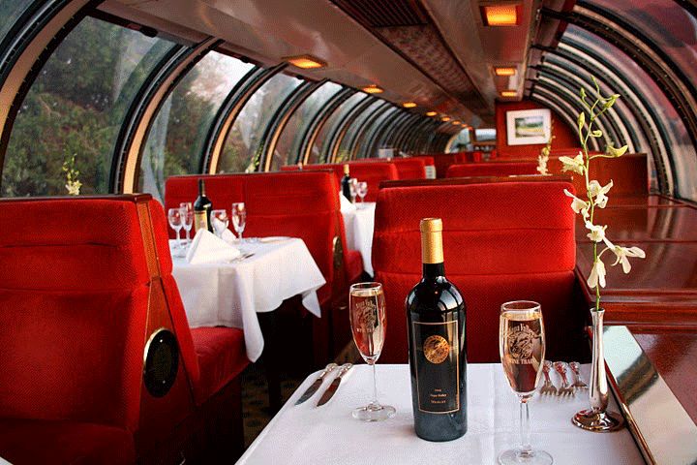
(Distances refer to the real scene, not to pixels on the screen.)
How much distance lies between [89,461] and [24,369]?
1.71ft

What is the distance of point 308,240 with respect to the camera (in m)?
4.81

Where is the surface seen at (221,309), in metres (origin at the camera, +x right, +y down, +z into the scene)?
(-0.62, 0.37, 3.33)

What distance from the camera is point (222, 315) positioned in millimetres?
3338

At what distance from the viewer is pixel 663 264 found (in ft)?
8.43

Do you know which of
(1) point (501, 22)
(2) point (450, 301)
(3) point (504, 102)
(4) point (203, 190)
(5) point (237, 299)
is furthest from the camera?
(3) point (504, 102)

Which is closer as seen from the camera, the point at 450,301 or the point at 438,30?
the point at 450,301

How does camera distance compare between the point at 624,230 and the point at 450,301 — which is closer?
the point at 450,301

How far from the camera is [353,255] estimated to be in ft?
18.3

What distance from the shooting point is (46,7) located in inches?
189

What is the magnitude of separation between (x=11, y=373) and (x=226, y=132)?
7.80 m

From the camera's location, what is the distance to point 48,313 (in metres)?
2.37

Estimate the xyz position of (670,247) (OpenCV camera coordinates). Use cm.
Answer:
(141, 7, 301)

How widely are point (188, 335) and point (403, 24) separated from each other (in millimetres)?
5277

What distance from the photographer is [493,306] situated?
8.14ft

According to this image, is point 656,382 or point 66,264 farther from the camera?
point 66,264

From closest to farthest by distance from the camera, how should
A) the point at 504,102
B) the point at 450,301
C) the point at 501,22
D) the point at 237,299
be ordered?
the point at 450,301 → the point at 237,299 → the point at 501,22 → the point at 504,102

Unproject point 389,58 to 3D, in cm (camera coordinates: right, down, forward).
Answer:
(56, -235, 929)

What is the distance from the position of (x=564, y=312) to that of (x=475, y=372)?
3.44 ft

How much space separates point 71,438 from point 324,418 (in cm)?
116

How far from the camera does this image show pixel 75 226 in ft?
7.69

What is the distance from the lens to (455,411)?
120 cm

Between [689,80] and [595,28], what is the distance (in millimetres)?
1138
